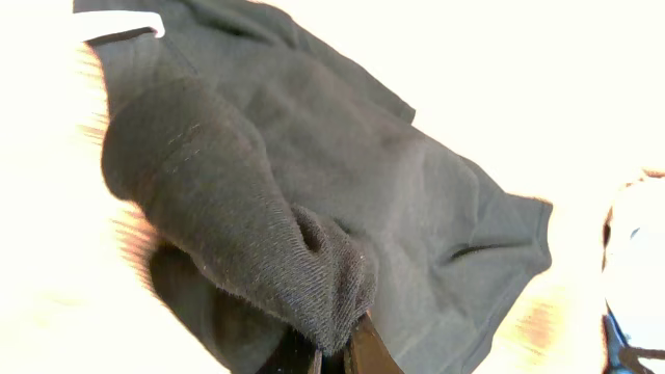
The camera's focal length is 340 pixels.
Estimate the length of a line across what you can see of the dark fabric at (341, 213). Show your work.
Actual size ≈ 52.6 cm
Endpoints: (99, 42), (498, 324)
Size in pixels = sqrt((498 - 99)^2 + (324 - 42)^2) = 489 px
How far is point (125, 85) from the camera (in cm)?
25.3
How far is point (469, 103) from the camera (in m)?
0.43
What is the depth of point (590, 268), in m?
0.56
